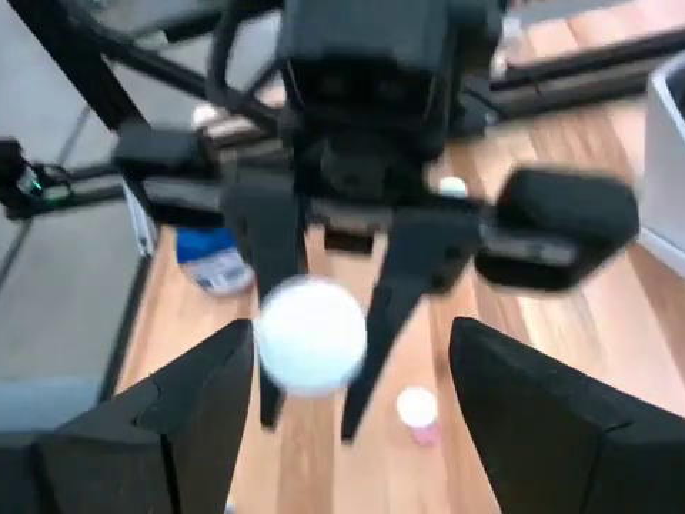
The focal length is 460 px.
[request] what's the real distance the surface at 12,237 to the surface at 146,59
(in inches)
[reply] 80 in
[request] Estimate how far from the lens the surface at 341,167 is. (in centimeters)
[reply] 17 cm
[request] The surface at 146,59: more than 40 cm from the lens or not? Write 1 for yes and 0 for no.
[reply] 1
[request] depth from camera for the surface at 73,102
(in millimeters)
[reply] 2370 mm
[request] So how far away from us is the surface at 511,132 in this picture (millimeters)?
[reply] 535 mm
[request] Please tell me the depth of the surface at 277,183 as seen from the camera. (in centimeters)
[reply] 17 cm
